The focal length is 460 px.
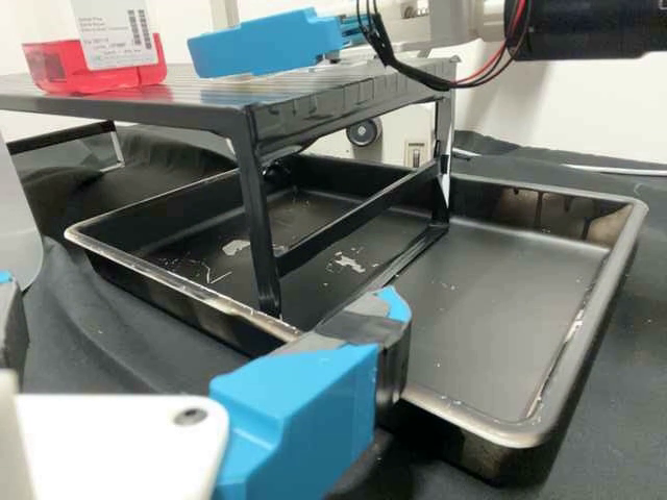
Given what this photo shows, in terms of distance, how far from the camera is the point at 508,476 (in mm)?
193

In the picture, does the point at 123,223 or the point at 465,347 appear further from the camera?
the point at 123,223

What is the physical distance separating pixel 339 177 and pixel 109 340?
31.9cm

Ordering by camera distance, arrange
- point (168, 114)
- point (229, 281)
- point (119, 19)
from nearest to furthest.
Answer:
1. point (168, 114)
2. point (119, 19)
3. point (229, 281)

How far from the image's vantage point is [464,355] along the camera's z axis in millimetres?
279

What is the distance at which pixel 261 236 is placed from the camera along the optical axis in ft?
0.766

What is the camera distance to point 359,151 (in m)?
0.579

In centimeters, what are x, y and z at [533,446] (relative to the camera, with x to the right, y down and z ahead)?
(7.3, 7.0, 17.1)

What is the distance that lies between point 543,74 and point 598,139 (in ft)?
0.370

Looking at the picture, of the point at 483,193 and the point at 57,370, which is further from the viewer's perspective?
the point at 483,193

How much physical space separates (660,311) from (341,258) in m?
0.226

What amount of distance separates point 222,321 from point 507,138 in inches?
22.42

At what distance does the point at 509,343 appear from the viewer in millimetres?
286

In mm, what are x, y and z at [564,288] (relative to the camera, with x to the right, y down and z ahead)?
(167, 26, 337)

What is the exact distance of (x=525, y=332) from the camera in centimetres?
29.4

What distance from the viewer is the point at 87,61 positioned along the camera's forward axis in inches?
11.67

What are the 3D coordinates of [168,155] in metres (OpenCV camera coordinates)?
(-0.244, -0.144, 0.704)

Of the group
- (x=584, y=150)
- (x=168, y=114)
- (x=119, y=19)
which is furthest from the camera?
(x=584, y=150)

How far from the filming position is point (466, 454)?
0.196 meters

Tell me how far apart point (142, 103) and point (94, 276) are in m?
0.200

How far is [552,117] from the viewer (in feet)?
2.124

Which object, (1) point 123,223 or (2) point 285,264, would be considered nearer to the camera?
(2) point 285,264

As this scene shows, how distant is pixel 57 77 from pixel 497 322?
327 mm
